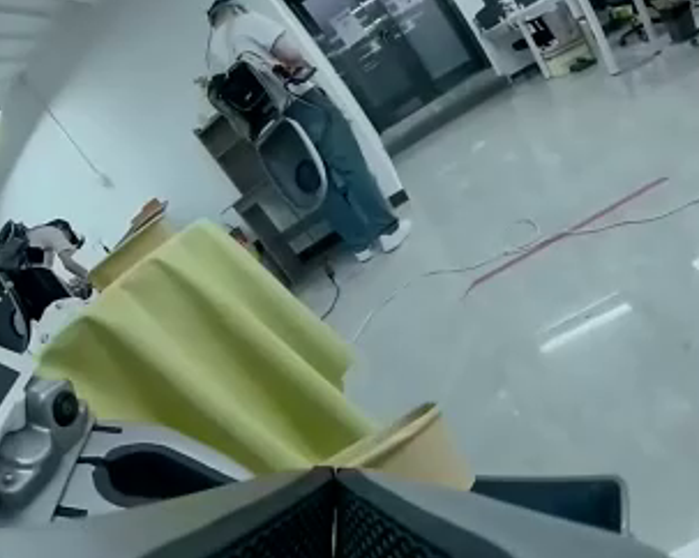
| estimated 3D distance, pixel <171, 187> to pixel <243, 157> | 684 mm |
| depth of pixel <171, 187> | 2509 mm |
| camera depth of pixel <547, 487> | 338 mm |
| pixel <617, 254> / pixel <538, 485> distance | 841 mm |
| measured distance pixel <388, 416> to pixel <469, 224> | 1037 mm |
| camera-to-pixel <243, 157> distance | 2315 mm |
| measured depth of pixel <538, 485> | 344 mm |
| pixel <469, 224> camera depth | 1610 mm |
